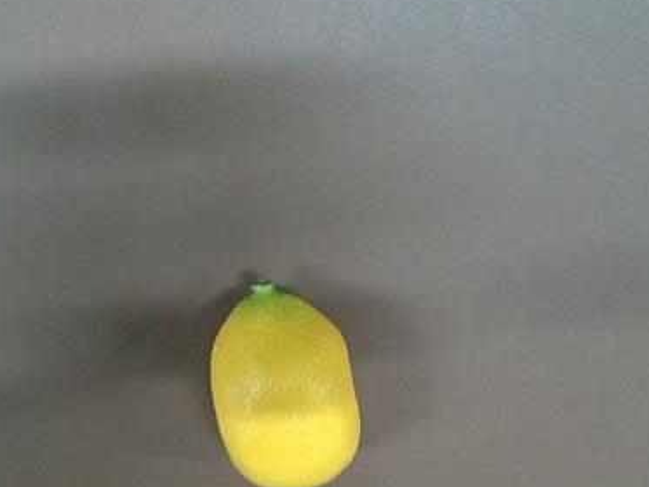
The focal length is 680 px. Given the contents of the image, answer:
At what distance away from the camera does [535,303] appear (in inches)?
12.10

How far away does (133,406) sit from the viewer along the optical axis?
12.55 inches

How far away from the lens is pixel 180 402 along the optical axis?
319mm

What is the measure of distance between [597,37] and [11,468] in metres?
0.335

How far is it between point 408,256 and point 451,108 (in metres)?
0.065

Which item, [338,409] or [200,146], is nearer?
[338,409]

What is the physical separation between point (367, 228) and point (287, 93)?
6.7 centimetres

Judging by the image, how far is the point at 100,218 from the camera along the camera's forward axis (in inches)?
11.47

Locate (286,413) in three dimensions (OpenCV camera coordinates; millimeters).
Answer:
(-15, 65, 256)

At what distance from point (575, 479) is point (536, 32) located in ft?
0.703

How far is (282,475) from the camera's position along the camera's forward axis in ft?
0.869

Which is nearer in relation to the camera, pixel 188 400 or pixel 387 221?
pixel 387 221

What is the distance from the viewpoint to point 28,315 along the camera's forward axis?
0.304m

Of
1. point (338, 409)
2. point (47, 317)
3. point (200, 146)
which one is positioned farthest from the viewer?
point (47, 317)

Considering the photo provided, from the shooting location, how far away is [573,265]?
11.90 inches

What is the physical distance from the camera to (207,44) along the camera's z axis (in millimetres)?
272

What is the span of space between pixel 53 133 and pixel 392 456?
21.8cm

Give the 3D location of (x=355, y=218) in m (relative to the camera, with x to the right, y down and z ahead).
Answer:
(0.013, -0.011, 0.294)

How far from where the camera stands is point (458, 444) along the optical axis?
12.93 inches

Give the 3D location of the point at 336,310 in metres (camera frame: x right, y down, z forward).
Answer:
(0.005, 0.031, 0.306)

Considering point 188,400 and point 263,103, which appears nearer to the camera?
point 263,103

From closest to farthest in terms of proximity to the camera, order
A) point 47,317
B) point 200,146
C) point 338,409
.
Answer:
1. point 338,409
2. point 200,146
3. point 47,317

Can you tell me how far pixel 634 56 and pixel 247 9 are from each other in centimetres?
15.4
